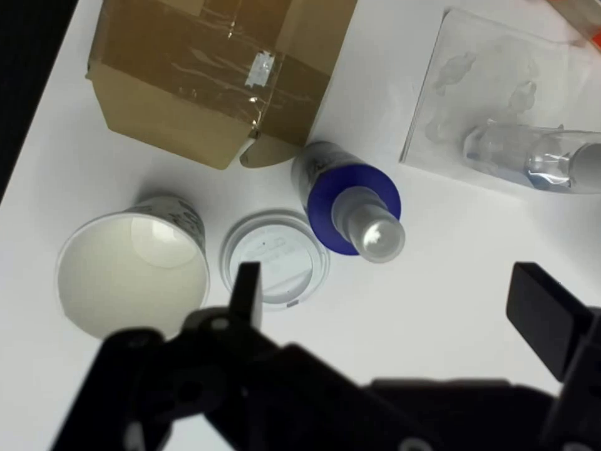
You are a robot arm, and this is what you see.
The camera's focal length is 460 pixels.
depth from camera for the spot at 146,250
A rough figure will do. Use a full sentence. From where the picture was taken, the spot at 146,250 is about 0.37 m away.
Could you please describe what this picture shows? Seen from above, a white surface holds a paper cup, a round white lid, a bottle with a blue band, some brown cardboard and clear plastic items, with black gripper parts at the bottom and right edges.
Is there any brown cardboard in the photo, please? Yes, there is.
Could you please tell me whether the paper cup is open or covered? It is open.
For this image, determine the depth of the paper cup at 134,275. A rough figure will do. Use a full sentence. The image puts the paper cup at 134,275 at a depth of 0.34 m.
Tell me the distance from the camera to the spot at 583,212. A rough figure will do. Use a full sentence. From where the picture was taken, the spot at 583,212 is about 0.41 m away.
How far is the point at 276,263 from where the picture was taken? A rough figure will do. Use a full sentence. The depth of the point at 276,263 is 0.38 m.
